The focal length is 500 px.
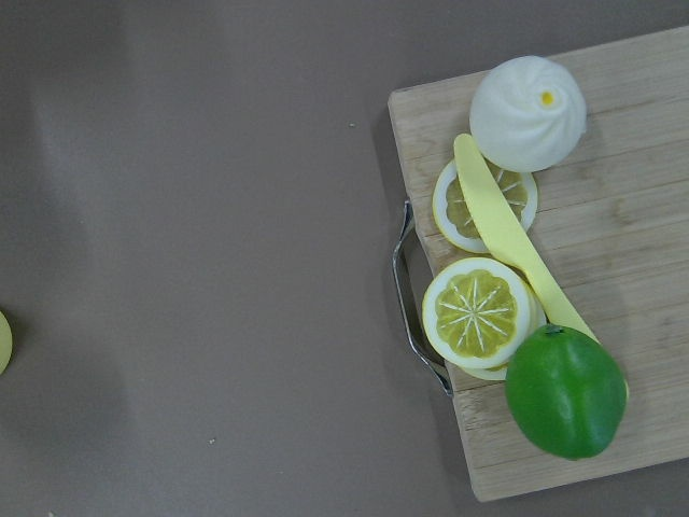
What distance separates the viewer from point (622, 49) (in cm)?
28.6

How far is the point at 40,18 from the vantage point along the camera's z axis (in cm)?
31.0

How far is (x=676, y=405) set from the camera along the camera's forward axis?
28.3cm

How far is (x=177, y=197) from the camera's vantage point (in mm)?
306

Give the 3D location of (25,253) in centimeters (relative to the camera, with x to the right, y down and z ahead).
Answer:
(-19.7, -0.5, 30.8)

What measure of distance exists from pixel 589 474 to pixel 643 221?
14.7 centimetres

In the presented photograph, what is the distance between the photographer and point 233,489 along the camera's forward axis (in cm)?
30.3

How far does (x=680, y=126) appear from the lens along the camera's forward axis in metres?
0.284

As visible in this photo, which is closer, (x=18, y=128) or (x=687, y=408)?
(x=687, y=408)

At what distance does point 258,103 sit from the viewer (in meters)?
0.306

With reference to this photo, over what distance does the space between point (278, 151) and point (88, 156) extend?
11.7 cm

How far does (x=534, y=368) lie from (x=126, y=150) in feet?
0.866

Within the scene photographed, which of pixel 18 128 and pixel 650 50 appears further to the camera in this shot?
pixel 18 128

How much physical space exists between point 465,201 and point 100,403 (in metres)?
0.249

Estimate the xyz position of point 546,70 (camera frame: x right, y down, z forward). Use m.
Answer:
(0.101, -0.096, 0.251)

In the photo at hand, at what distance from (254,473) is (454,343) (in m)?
0.145

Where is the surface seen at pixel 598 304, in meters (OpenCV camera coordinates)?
(0.144, 0.024, 0.284)

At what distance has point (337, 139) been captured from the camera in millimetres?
304

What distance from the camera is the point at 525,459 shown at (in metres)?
0.284

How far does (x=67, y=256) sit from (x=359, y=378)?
194mm
